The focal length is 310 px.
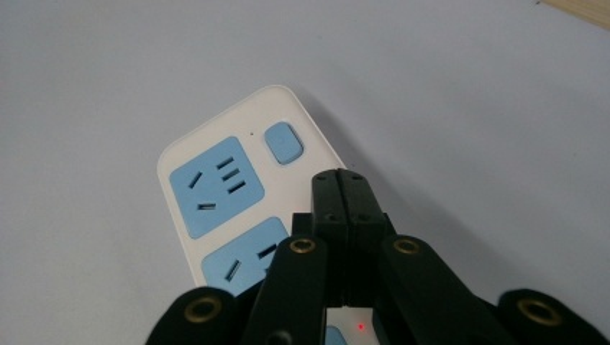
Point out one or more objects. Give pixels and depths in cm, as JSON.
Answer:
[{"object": "blue switch", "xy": [284, 143], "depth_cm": 12.6}, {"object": "white power strip", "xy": [216, 187], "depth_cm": 12.6}]

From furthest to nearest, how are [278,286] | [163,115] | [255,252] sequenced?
[163,115] > [255,252] > [278,286]

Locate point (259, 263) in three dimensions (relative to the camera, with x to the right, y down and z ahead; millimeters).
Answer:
(-16, 32, 111)

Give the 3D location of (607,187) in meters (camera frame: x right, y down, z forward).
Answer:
(0.116, 0.006, 0.119)

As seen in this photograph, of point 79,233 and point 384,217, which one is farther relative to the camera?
point 79,233

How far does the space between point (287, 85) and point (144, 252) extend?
0.376ft

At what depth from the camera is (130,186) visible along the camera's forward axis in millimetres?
174

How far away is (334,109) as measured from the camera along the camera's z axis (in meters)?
0.161

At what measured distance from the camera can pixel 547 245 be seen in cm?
11.7

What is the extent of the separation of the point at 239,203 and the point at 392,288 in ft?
0.239

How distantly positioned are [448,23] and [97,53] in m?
0.236

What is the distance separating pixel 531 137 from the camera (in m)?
0.133

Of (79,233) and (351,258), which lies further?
(79,233)

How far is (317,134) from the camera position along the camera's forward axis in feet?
0.410

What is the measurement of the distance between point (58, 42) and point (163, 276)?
21.9cm

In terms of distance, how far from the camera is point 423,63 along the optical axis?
15.8 centimetres

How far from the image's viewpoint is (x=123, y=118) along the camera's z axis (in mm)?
195

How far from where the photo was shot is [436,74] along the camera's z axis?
155 millimetres
